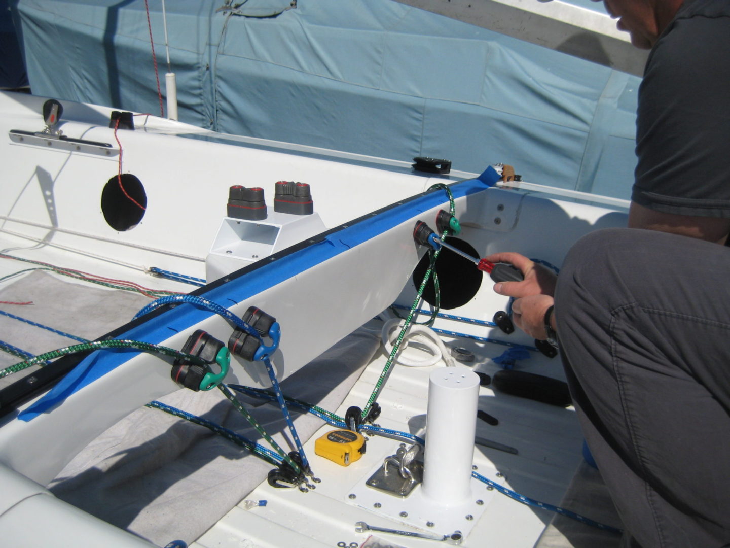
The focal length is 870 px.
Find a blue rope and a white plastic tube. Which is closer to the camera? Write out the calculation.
Blue rope: pixel (423, 443), depth ≈ 141.4 cm
White plastic tube: pixel (449, 435), depth ≈ 122.0 cm
Comparison: 122.0 < 141.4
Answer: white plastic tube
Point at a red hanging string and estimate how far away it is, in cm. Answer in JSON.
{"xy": [120, 169], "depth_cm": 209.5}
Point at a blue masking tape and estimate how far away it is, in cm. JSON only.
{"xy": [247, 290], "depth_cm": 119.3}
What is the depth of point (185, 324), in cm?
109.2
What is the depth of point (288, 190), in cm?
157.8
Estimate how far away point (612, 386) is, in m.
1.050
